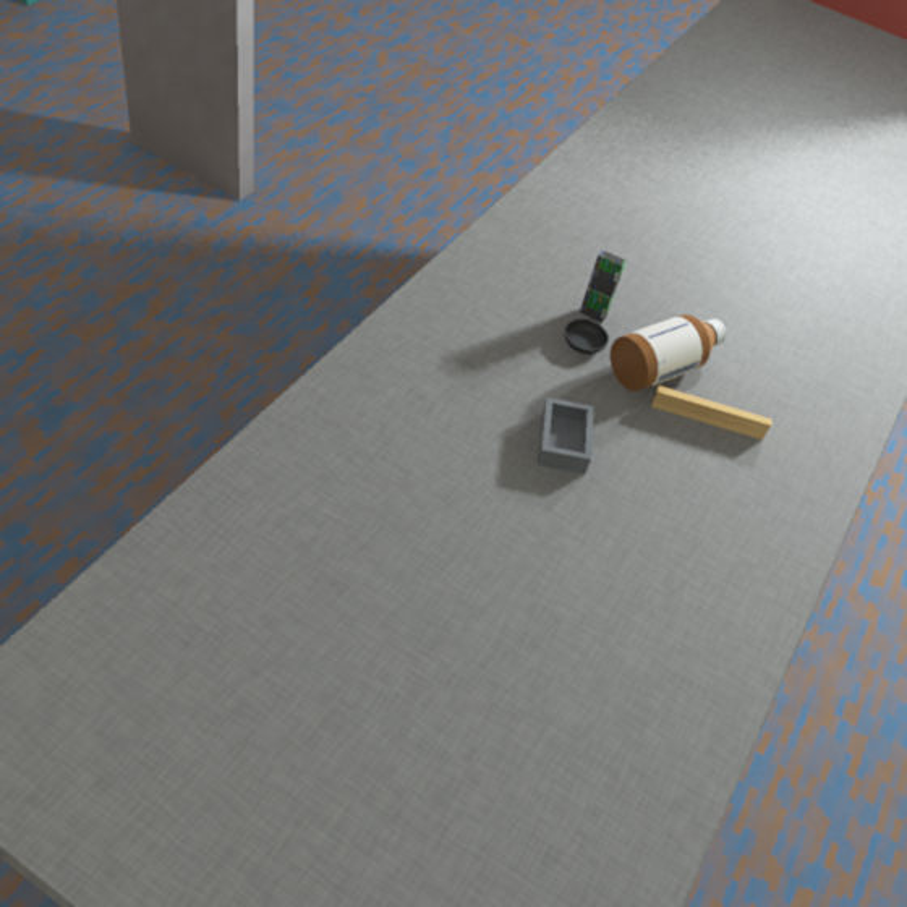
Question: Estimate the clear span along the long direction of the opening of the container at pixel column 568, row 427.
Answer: approximately 6.1 cm

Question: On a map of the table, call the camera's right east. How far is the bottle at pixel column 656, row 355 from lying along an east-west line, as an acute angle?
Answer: approximately 32°

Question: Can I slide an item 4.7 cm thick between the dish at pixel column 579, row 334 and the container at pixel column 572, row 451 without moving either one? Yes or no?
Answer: yes

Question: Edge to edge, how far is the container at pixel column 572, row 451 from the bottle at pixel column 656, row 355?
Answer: approximately 6.9 cm

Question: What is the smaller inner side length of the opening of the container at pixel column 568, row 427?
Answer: approximately 3.8 cm

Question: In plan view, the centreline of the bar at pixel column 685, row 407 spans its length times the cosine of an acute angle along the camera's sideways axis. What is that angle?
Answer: approximately 15°

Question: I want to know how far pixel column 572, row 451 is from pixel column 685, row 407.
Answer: approximately 16.2 cm

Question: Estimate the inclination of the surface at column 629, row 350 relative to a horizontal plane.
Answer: approximately 89°

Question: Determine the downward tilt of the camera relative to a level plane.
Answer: approximately 49°

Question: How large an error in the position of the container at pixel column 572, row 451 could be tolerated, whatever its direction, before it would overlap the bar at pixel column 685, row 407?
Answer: approximately 8.1 cm

